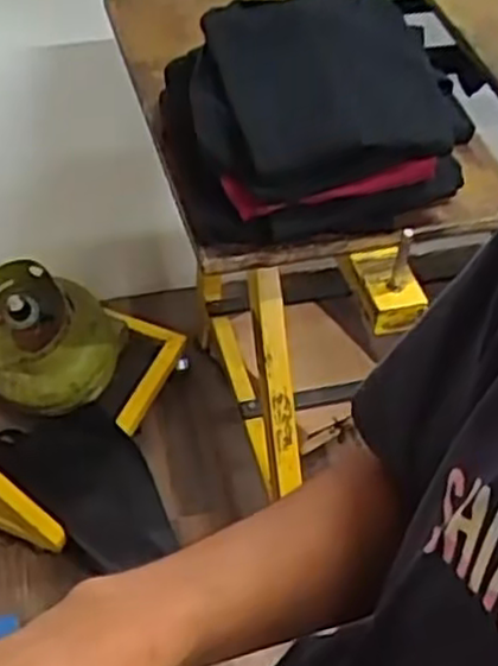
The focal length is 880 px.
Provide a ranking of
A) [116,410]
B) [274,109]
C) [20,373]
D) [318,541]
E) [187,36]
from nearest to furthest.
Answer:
[318,541] → [274,109] → [187,36] → [20,373] → [116,410]

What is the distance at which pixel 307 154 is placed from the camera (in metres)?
0.95

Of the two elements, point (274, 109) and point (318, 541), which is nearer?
point (318, 541)

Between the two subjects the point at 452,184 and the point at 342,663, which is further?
the point at 452,184

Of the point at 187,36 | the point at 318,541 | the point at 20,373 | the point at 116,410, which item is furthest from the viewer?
the point at 116,410

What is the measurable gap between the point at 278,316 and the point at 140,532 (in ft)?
1.71

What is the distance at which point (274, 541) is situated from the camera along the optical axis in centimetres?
39.1

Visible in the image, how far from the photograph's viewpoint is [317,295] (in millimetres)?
1863

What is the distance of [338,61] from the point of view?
0.98 meters

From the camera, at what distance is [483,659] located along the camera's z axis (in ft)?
0.93

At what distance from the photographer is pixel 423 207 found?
1.04 meters

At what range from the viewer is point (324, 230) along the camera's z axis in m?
1.00

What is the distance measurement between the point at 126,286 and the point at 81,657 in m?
1.88

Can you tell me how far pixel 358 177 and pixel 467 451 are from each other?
67.3cm

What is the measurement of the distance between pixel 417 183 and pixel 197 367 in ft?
3.22

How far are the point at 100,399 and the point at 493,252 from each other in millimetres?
1407

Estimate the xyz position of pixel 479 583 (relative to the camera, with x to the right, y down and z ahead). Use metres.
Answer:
(0.078, 0.084, 0.293)

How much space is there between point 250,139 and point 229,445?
3.162 ft

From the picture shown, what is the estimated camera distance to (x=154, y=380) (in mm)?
1814

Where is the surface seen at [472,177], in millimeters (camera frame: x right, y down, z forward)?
(274, -190, 1108)

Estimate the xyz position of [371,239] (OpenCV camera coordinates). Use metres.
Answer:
(0.141, -0.107, 1.029)

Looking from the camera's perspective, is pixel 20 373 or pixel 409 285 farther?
pixel 20 373

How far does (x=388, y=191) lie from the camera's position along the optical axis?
99.3cm
